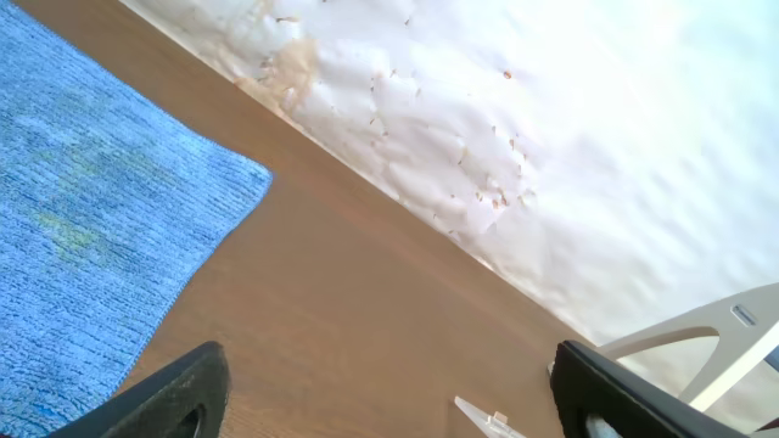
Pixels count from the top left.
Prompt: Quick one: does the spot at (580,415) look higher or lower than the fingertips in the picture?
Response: In the picture, the spot at (580,415) appears lower than the fingertips.

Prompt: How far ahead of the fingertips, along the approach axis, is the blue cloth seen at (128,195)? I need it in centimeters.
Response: That'd be 19.2 centimeters.

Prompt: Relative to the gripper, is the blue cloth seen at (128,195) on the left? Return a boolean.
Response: True

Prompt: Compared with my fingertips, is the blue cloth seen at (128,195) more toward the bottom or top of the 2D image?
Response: The blue cloth seen at (128,195) is nearer the top of the 2D image than the fingertips.

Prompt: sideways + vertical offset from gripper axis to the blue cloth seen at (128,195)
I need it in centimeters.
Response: The gripper should go 20.5 centimeters to the left and 4.2 centimeters down.

